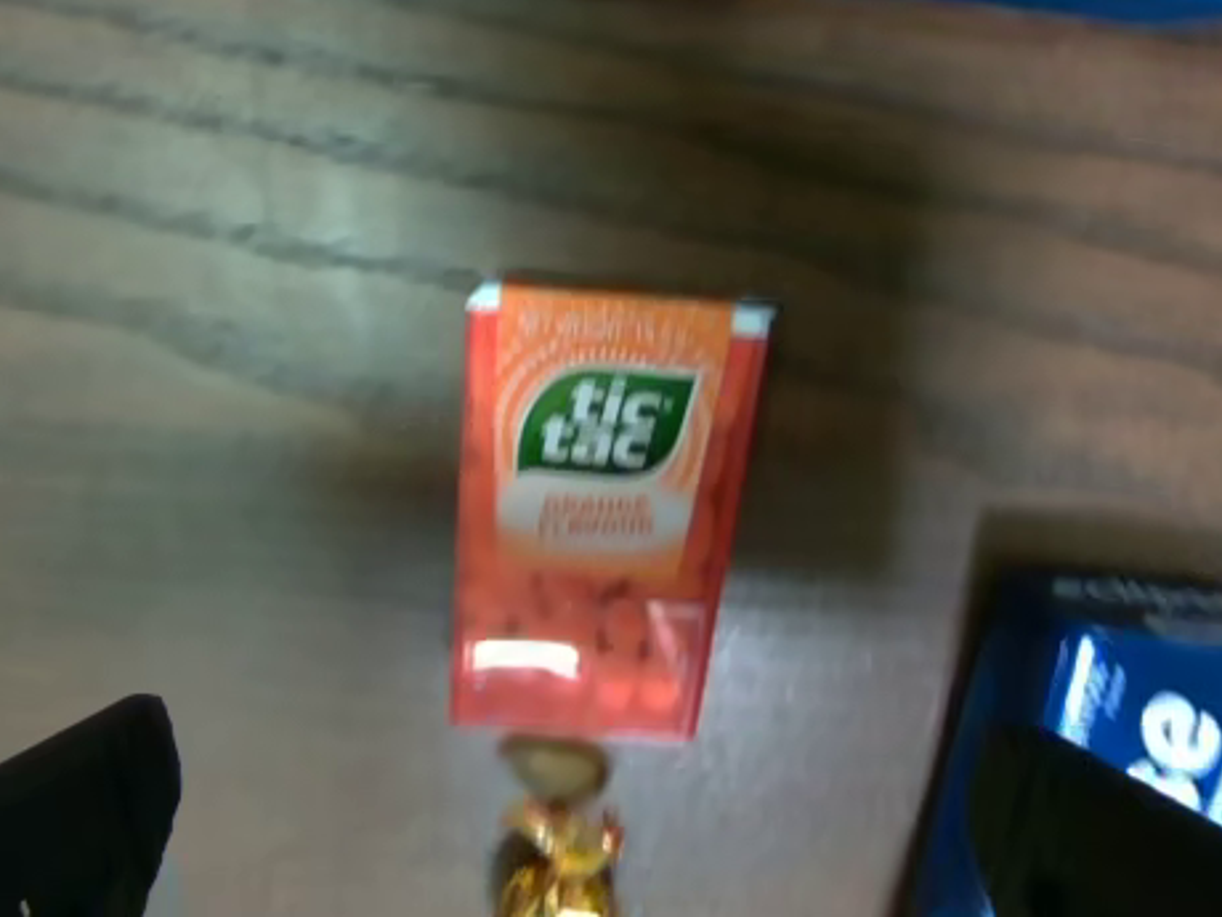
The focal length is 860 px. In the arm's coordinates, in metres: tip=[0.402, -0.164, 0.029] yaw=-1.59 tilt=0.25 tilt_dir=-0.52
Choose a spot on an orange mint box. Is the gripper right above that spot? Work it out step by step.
Orange mint box: at (607, 503)
Going straight down, the gripper lands at: (543, 639)
Error right in the picture ≈ 0.009 m
Error up in the picture ≈ 0.022 m
Picture right, in the arm's axes = (cos(yaw), sin(yaw)) = (cos(-1.59), sin(-1.59)) = (-0.019, -1.000)
Picture up, in the arm's axes = (-sin(yaw), cos(yaw)) = (1.000, -0.019)
Move = error right × picture right + error up × picture up = 0.009 × (-0.019, -1.000) + 0.022 × (1.000, -0.019) = (0.022, -0.009) m
New position = tip + move = (0.402, -0.164) + (0.022, -0.009) = (0.424, -0.173) m
Distance to move = √(0.022² + (-0.009)²) = 0.024 m
Lined up (within 0.02 m)? 0.024 ≥ 0.02, so no
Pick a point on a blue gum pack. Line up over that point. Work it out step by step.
Blue gum pack: at (1127, 692)
Going straight down, the gripper lands at: (543, 639)
Error right in the picture ≈ 0.078 m
Error up in the picture ≈ -0.003 m
Picture right, in the arm's axes = (cos(yaw), sin(yaw)) = (cos(-1.59), sin(-1.59)) = (-0.019, -1.000)
Picture up, in the arm's axes = (-sin(yaw), cos(yaw)) = (1.000, -0.019)
Move = error right × picture right + error up × picture up = 0.078 × (-0.019, -1.000) + (-0.003) × (1.000, -0.019) = (-0.004, -0.078) m
New position = tip + move = (0.402, -0.164) + (-0.004, -0.078) = (0.398, -0.242) m
Distance to move = √((-0.004)² + (-0.078)²) = 0.078 m
Lined up to begin with (within 0.02 m)? 0.078 ≥ 0.02, so no
